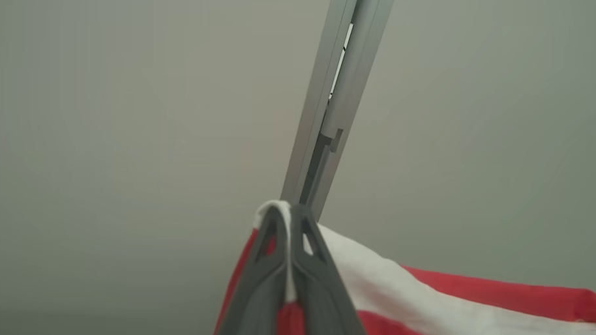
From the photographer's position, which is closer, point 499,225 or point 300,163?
point 300,163

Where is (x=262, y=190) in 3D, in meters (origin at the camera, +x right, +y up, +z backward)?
(-0.049, -0.032, -0.443)

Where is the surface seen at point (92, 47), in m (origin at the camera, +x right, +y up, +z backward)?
(-0.213, 0.125, -0.327)

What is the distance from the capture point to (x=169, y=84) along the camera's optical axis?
0.359 metres

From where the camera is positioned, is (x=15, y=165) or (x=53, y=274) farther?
(x=53, y=274)

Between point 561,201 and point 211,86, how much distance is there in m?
0.603

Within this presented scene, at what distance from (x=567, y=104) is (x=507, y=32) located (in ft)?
0.542

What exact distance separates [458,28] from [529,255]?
45.4cm

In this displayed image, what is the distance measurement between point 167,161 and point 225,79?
0.126 metres

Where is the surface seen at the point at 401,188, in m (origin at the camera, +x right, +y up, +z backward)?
(0.155, -0.032, -0.490)

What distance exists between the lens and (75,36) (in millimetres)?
320

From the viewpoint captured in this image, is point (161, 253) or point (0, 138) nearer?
point (0, 138)

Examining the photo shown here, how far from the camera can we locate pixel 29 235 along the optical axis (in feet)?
1.321

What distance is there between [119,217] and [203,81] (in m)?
0.213

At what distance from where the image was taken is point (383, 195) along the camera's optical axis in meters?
0.490

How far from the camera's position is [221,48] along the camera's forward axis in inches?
13.94

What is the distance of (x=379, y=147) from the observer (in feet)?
1.491

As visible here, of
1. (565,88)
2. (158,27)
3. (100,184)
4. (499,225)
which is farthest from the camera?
(499,225)

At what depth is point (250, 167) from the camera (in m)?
0.424

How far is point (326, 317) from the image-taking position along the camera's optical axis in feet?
0.212

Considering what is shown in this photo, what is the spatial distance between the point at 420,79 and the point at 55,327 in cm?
64.9

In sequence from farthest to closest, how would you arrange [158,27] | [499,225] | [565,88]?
[499,225] → [565,88] → [158,27]

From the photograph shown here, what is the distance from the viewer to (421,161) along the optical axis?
0.476 m
